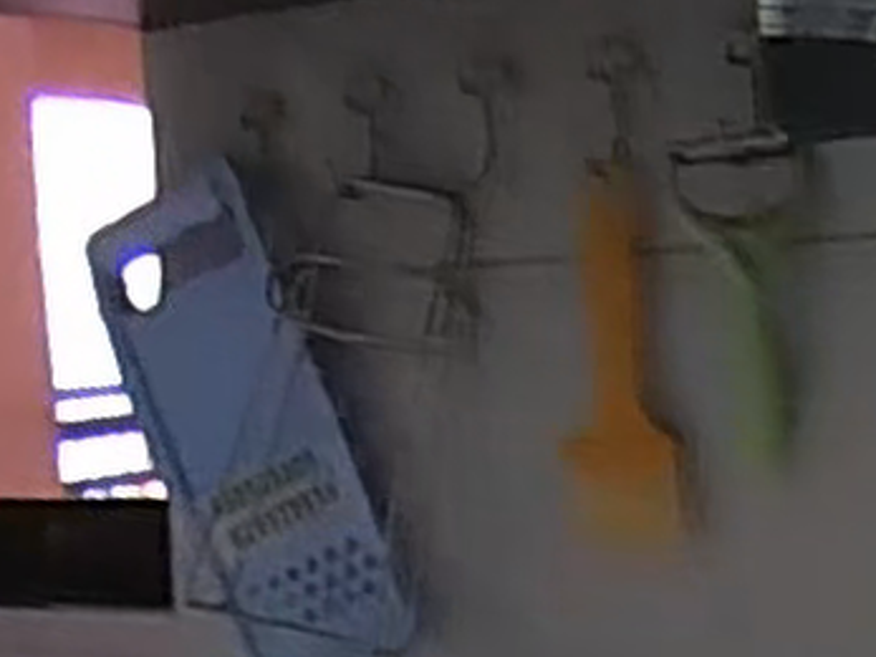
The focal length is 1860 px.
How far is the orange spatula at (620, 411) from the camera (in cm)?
82.5
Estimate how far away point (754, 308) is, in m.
0.774
